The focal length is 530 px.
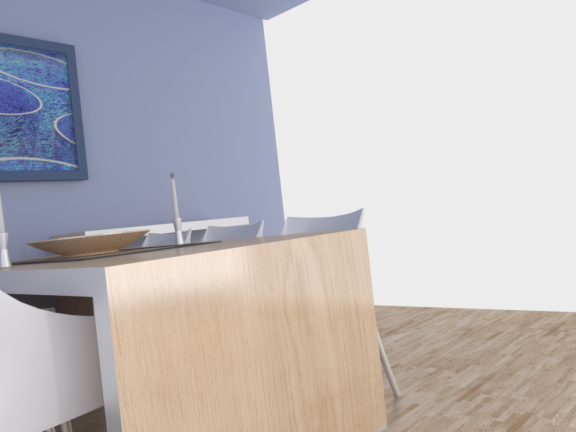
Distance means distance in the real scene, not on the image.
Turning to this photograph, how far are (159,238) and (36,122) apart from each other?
42.2 inches

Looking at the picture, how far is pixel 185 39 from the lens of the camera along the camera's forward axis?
4.32 metres

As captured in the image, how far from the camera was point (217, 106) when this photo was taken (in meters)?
4.51

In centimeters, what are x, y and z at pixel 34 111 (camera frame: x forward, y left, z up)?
(332, 158, 65)

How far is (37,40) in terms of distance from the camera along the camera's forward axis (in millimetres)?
3375

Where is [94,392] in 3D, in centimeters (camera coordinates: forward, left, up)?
(128, 47, -43)

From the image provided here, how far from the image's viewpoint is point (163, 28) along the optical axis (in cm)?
418

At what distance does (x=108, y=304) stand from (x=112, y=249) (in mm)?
1098

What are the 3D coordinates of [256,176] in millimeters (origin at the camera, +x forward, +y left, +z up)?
(4776, 285, 353)

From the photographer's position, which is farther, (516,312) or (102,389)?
(516,312)

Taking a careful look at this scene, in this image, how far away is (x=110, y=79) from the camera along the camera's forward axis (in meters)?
3.80

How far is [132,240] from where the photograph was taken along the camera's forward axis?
222cm

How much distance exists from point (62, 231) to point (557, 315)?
10.5ft

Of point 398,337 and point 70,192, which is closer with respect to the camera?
point 398,337

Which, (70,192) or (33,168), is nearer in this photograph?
(33,168)

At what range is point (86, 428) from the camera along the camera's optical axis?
2.23 meters

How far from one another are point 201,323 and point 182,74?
131 inches

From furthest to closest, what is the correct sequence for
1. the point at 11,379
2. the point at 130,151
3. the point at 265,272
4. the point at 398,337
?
the point at 130,151
the point at 398,337
the point at 265,272
the point at 11,379

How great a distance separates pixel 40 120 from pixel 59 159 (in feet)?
0.87

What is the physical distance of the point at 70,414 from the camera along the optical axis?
4.06 feet

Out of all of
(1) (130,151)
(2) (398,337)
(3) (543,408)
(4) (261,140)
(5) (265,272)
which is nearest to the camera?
(5) (265,272)

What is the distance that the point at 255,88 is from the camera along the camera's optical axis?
4.87 meters

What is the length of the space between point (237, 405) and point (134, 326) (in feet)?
1.26
